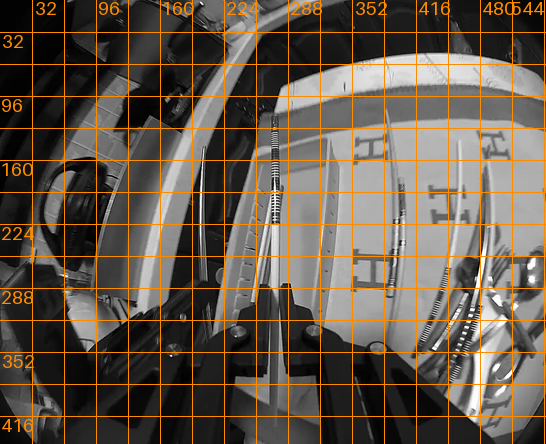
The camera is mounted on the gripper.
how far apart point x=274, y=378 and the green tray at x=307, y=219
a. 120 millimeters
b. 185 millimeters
b
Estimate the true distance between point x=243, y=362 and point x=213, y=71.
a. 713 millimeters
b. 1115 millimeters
a
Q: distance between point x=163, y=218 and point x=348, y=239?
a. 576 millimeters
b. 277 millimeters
b
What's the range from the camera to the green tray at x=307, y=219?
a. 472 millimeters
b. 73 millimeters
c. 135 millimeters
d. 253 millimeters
d
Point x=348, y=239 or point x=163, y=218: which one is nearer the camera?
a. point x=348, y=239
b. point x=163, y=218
a
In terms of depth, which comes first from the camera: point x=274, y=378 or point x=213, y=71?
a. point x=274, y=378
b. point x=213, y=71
a
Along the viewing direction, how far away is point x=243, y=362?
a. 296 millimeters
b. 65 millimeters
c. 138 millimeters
b
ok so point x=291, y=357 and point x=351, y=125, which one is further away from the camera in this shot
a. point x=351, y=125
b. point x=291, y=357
a
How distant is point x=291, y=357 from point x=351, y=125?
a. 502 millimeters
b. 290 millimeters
b
